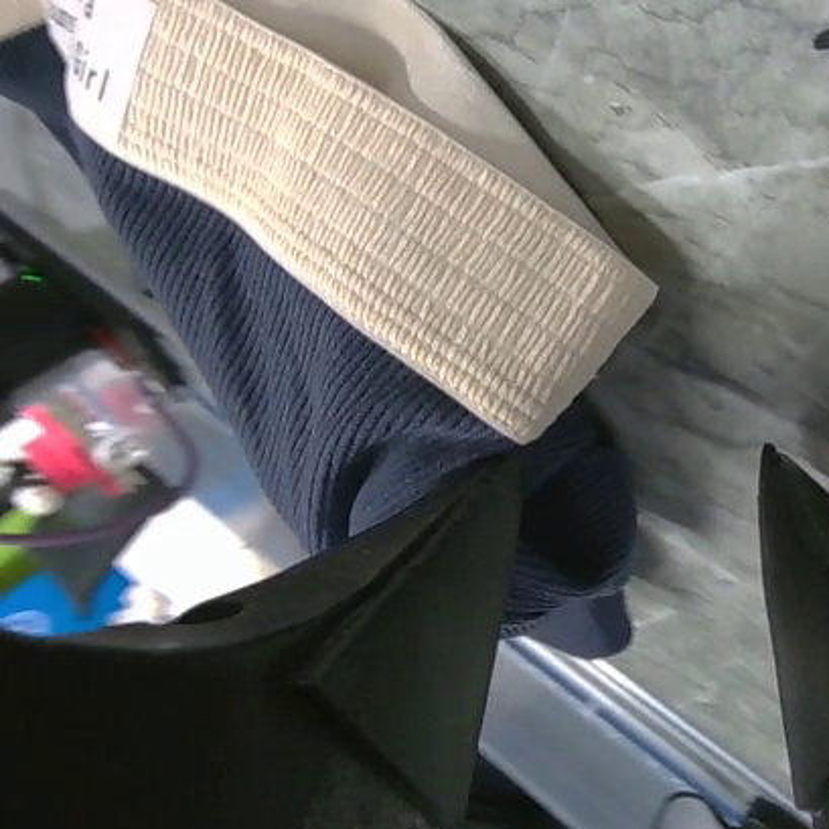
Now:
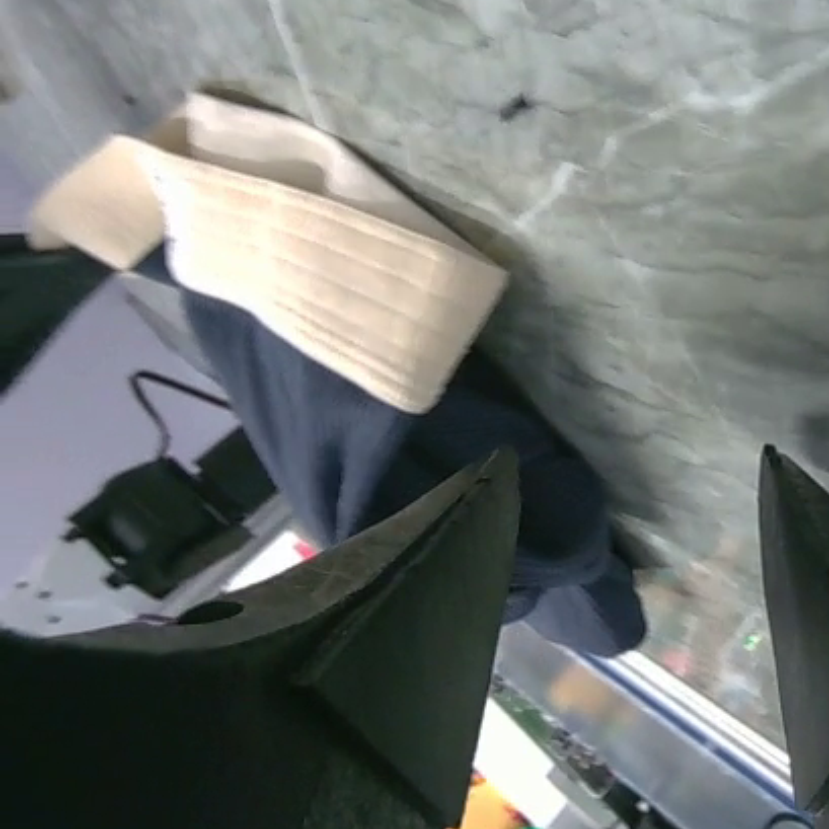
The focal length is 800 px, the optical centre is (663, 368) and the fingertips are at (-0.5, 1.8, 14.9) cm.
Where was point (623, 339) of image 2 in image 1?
[812, 346]
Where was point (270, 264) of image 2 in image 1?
[294, 172]
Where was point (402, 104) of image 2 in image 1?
out of view
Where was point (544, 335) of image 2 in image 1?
[662, 307]
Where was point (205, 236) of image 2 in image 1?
[166, 88]
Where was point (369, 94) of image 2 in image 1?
out of view
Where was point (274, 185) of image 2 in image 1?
[317, 59]
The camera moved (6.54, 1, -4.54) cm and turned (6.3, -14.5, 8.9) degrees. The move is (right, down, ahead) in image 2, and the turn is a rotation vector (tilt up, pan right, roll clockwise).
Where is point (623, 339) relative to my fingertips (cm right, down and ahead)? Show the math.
In image 1: (812, 346)
Lens distortion: small
With the camera's turn undone = (812, 346) rotated by (-6.3, 14.5, -8.9) degrees = (1038, 395)
Shift in x = 1038 - 623 = 415 px
Pixels from centre = 1038 - 663 = 375 px
Depth = (focal length × move right - pixels from centre × move ahead) / shift = (800 × 6.54 - 375 × (-4.54)) / 415 = (5232 - (-1702.5)) / 415 = 6934.5 / 415 = 16.7 cm
Right of the camera = (x - centre x) × depth / focal length = (623 - 663) × 16.7 / 800 = -0.8 cm
Down from the camera = (y - centre y) × depth / focal length = (339 - 368) × 16.7 / 800 = -0.6 cm
Offset = (right, down, depth) - fingertips = (-0.8, -0.6, 16.7) - (-0.5, 1.8, 14.9) = (-0.3, -2.4, 1.8) cm
Would closing now pinch that exact spot? no
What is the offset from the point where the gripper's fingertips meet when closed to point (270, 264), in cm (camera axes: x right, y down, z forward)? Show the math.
In image 1: (294, 172)
Lens distortion: small
With the camera's turn undone = (294, 172) rotated by (-6.3, 14.5, -8.9) degrees = (505, 314)
Shift in x = 505 - 270 = 235 px
Pixels from centre = 505 - 663 = -158 px
Depth = (focal length × move right - pixels from centre × move ahead) / shift = (800 × 6.54 - (-158) × (-4.54)) / 235 = (5232 - 717.32) / 235 = 4514.68 / 235 = 19.2 cm
Right of the camera = (x - centre x) × depth / focal length = (270 - 663) × 19.2 / 800 = -9.4 cm
Down from the camera = (y - centre y) × depth / focal length = (264 - 368) × 19.2 / 800 = -2.5 cm
Offset = (right, down, depth) - fingertips = (-9.4, -2.5, 19.2) - (-0.5, 1.8, 14.9) = (-8.9, -4.3, 4.3) cm
Would closing now pinch that exact spot? no
